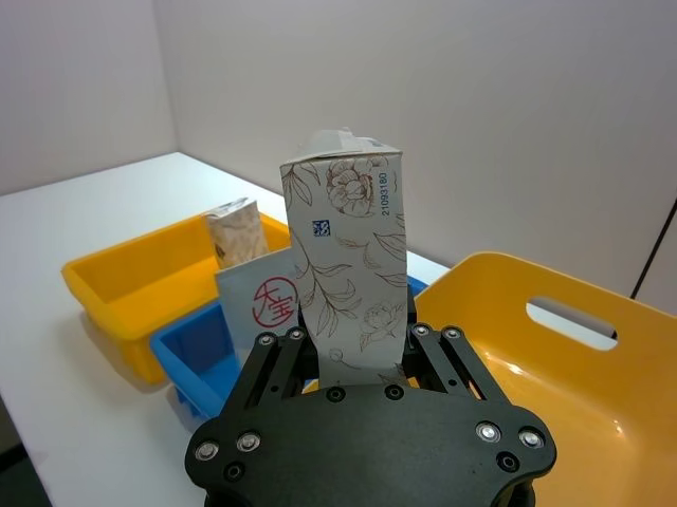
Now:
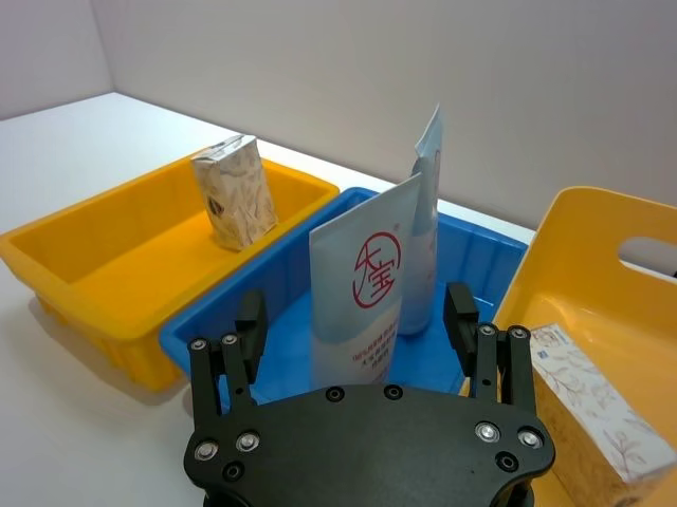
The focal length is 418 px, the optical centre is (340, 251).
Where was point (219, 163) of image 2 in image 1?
[222, 219]
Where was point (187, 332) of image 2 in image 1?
[171, 339]
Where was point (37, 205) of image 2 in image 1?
[100, 241]
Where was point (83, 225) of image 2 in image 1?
[123, 259]
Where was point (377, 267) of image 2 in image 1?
[276, 300]
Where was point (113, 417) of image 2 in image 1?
[118, 399]
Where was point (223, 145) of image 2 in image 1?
[229, 205]
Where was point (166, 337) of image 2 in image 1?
[155, 341]
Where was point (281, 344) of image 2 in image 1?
hidden
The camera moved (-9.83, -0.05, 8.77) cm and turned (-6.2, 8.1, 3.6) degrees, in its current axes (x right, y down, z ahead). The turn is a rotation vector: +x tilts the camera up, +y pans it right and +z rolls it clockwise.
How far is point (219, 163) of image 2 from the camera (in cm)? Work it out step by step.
Match in image 1: (222, 219)
Lens distortion: small
With the camera's turn undone = (222, 219) rotated by (6.2, -8.1, -3.6) degrees = (149, 180)
Shift in x = 149 - 219 = -70 px
Pixels from centre = 149 - 340 = -191 px
Depth = (focal length · move right - pixels from centre · move ahead) / shift = (418 · (-9.83) - (-191) · 8.77) / (-70) = (-4108.94 - (-1675.07)) / (-70) = -2433.87 / (-70) = 34.8 cm
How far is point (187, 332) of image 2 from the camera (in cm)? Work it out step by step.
Match in image 1: (171, 339)
Lens distortion: small
With the camera's turn undone = (171, 339) rotated by (6.2, -8.1, -3.6) degrees = (107, 310)
Shift in x = 107 - 187 = -80 px
Pixels from centre = 107 - 340 = -233 px
Depth = (focal length · move right - pixels from centre · move ahead) / shift = (418 · (-9.83) - (-233) · 8.77) / (-80) = (-4108.94 - (-2043.41)) / (-80) = -2065.53 / (-80) = 25.8 cm
